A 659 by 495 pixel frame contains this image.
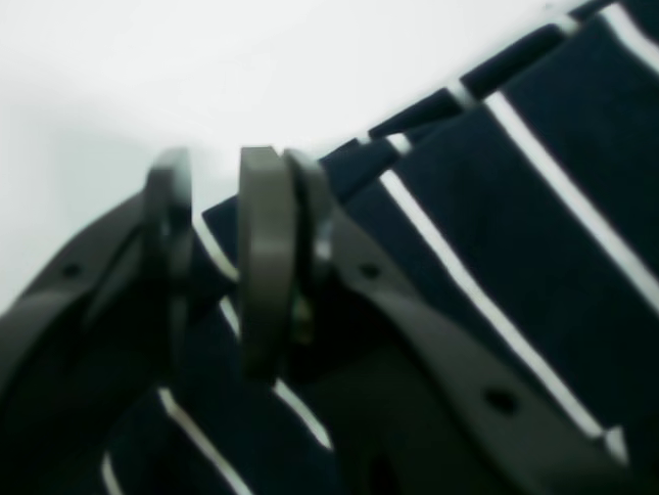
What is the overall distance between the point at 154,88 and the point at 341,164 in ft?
0.218

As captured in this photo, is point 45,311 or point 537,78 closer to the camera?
point 45,311

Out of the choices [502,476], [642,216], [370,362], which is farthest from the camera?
[642,216]

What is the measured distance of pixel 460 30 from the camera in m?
0.146

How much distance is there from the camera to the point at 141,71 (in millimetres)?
169

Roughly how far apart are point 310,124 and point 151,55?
2.31 inches

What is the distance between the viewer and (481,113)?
14.0 centimetres

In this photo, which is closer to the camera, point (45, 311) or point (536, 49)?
point (45, 311)

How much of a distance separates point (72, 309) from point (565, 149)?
0.113m

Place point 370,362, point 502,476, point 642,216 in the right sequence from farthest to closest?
point 642,216 > point 370,362 > point 502,476

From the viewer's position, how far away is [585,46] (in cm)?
13.5

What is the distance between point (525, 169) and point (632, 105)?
0.025 meters

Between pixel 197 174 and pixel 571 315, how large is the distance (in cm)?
10.5

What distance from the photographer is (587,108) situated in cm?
13.5

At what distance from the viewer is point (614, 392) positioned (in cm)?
13.6

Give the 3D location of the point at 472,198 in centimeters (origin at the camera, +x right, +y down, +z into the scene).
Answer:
(3.3, -1.2, 14.2)

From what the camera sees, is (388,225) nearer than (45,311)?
No

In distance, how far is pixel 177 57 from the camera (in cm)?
16.6

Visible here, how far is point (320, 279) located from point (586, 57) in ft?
0.293

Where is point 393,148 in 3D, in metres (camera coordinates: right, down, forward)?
(0.016, -0.026, 0.149)

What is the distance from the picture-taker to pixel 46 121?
0.180 m

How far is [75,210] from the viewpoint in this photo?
7.00 inches

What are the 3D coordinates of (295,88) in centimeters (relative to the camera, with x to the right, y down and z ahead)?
(-1.0, -4.5, 15.7)
